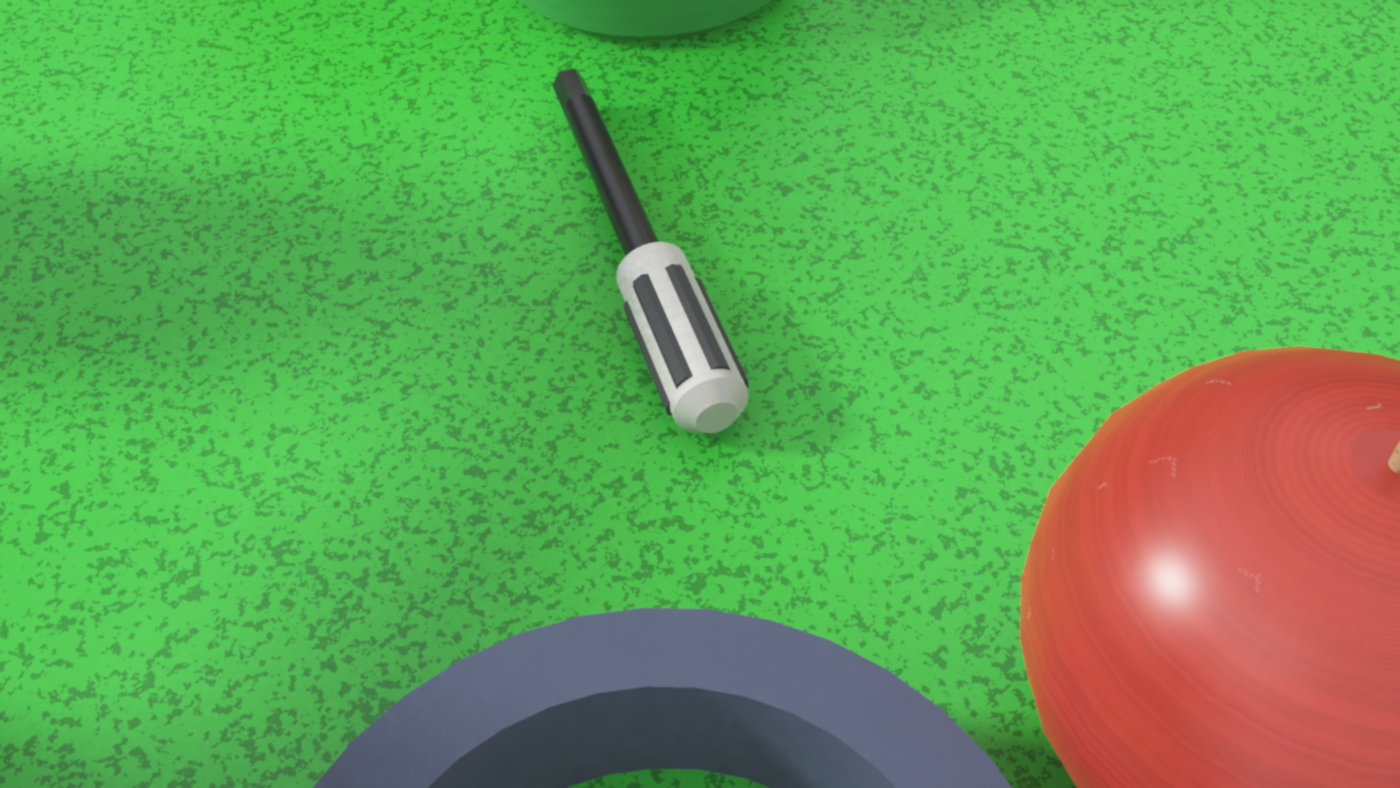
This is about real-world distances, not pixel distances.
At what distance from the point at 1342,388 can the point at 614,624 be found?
98mm

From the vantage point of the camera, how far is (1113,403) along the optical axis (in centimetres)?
25.2

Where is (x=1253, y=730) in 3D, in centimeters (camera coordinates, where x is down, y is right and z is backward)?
(3.6, 6.0, -15.4)

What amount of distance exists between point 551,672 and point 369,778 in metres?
0.03

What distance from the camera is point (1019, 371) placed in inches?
10.15

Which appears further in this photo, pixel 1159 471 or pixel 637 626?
pixel 637 626

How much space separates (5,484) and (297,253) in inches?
2.72

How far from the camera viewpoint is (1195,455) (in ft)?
0.55

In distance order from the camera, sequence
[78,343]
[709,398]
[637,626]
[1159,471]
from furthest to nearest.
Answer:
[78,343] > [709,398] > [637,626] > [1159,471]

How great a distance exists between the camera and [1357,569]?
15.2 cm

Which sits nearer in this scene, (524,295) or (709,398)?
(709,398)

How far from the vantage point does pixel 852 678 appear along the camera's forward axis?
0.625ft

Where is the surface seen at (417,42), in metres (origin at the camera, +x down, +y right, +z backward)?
(-0.080, -0.065, -0.326)

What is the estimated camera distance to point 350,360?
0.861ft

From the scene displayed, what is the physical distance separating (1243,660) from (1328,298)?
137 mm

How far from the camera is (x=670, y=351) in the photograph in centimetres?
24.4

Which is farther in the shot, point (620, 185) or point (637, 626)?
point (620, 185)

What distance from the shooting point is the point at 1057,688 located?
0.575 feet

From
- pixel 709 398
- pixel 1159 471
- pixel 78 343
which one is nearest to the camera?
pixel 1159 471

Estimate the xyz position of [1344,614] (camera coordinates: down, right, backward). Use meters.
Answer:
(0.023, 0.068, -0.151)

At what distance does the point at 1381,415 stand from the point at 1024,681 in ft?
0.24

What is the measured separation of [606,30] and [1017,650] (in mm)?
172

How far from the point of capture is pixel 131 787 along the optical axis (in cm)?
20.8
